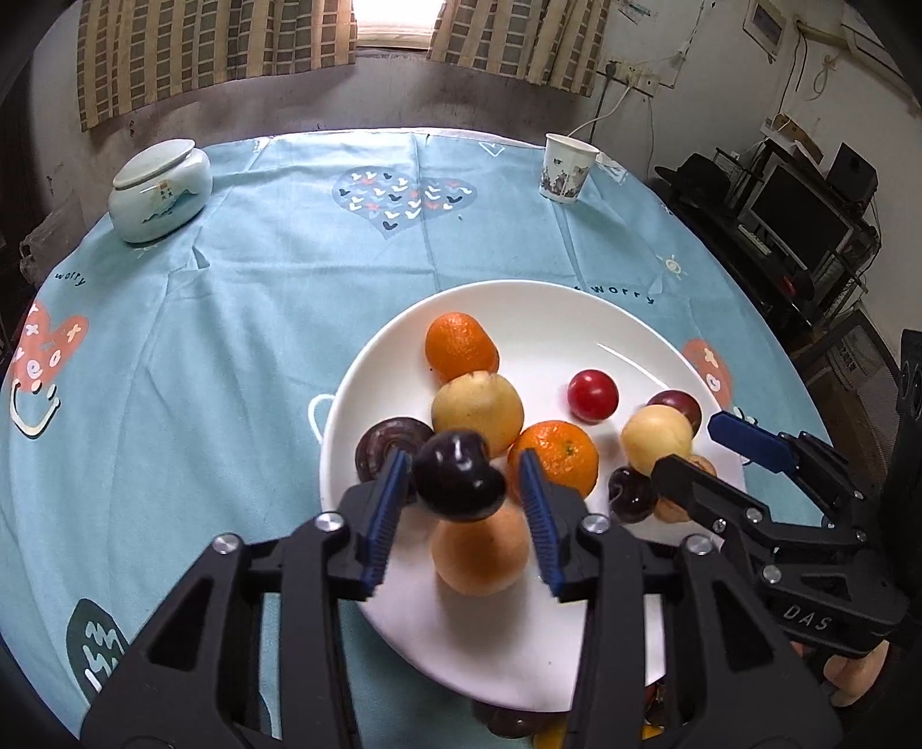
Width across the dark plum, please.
about 2.7 cm
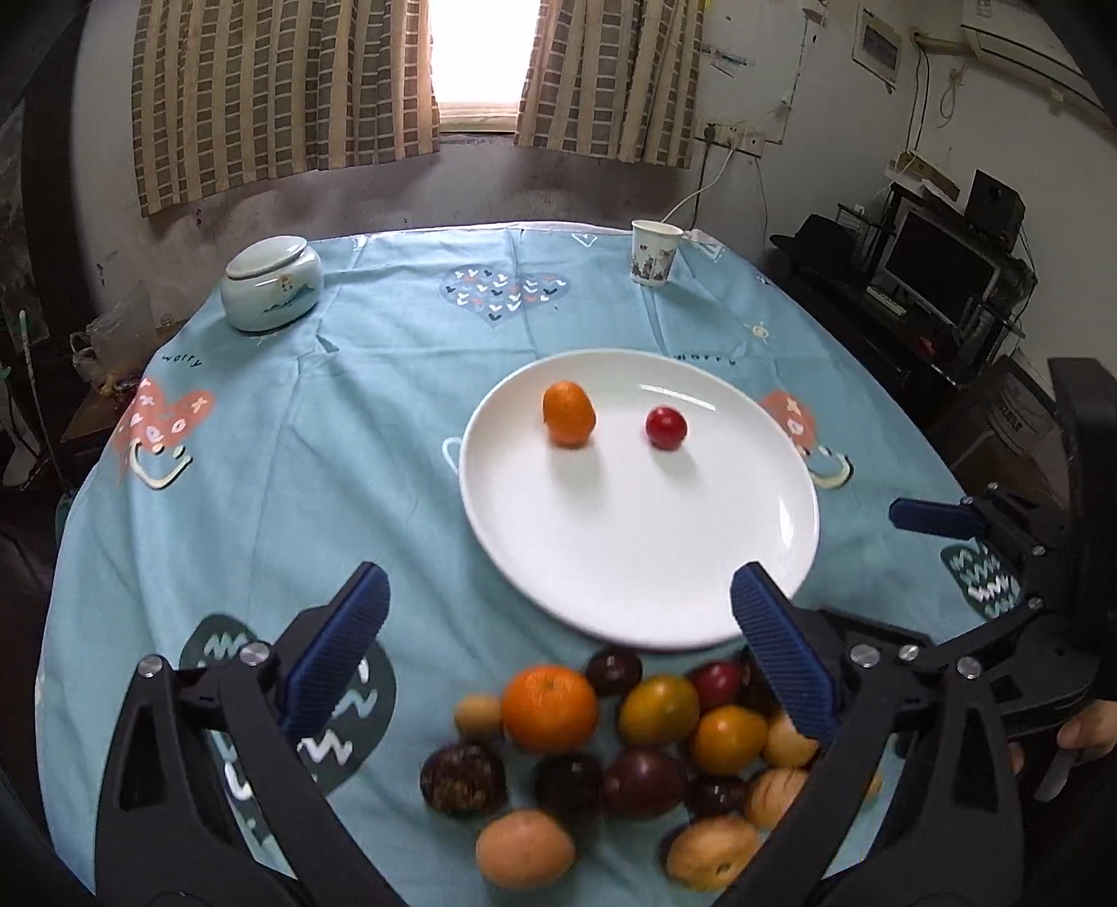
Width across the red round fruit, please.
about 3.5 cm
